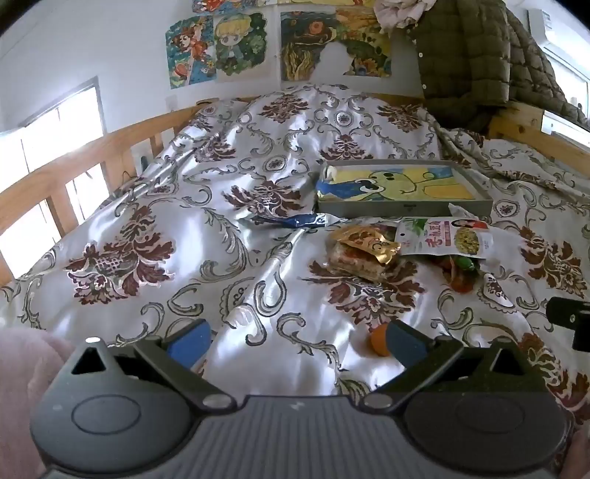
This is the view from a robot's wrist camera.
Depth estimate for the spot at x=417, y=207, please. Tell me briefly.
The depth of the spot at x=417, y=207 is 0.461 m.
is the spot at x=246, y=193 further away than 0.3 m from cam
Yes.
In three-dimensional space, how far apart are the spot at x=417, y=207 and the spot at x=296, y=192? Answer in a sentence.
The real-world distance between the spot at x=417, y=207 and the spot at x=296, y=192 is approximately 0.244 m.
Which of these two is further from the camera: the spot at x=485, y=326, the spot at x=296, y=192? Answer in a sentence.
From the camera's viewpoint, the farther of the spot at x=485, y=326 and the spot at x=296, y=192 is the spot at x=296, y=192.
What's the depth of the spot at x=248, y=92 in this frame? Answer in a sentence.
In camera coordinates, the spot at x=248, y=92 has a depth of 1.128 m.
